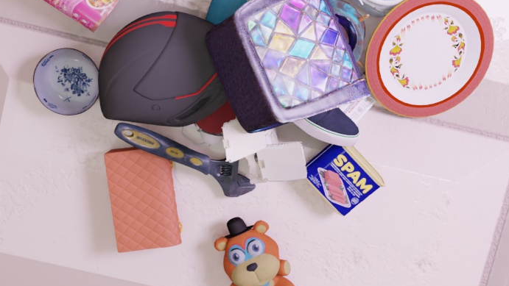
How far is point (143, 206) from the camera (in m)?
1.133
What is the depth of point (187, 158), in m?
1.130
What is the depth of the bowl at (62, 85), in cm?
114.8
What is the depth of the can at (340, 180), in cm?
116.3
